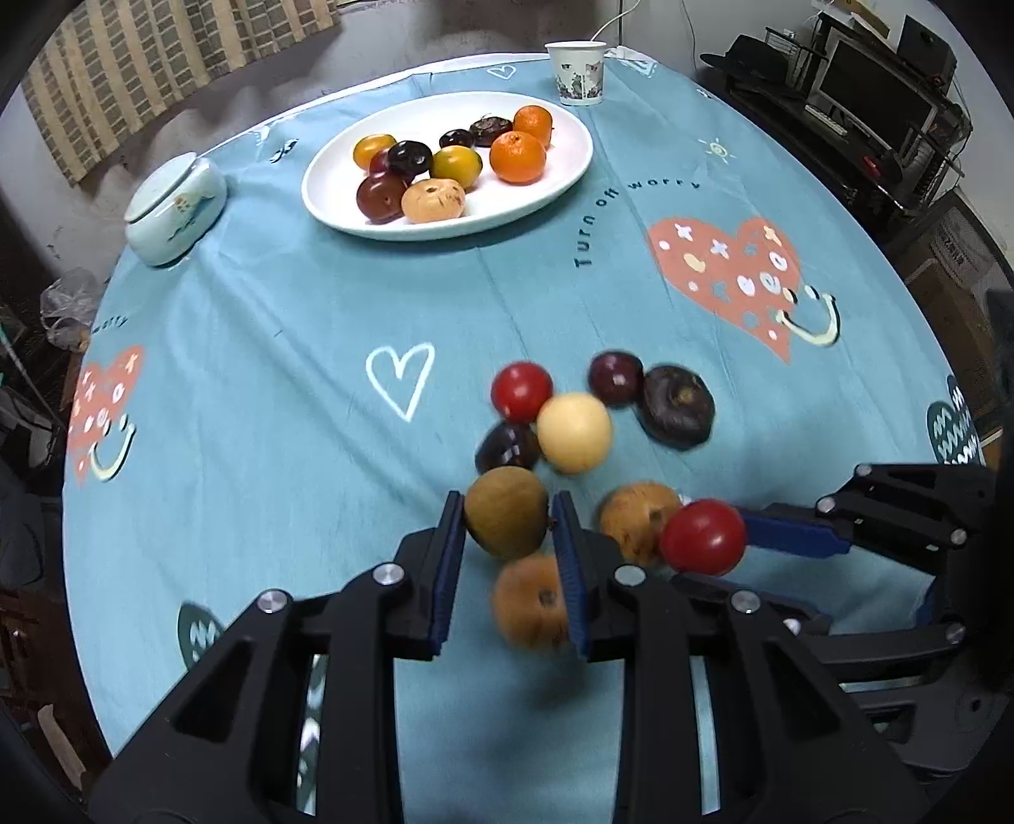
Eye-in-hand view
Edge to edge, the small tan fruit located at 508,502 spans 1.0 in.
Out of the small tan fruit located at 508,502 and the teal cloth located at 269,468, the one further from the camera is the teal cloth.
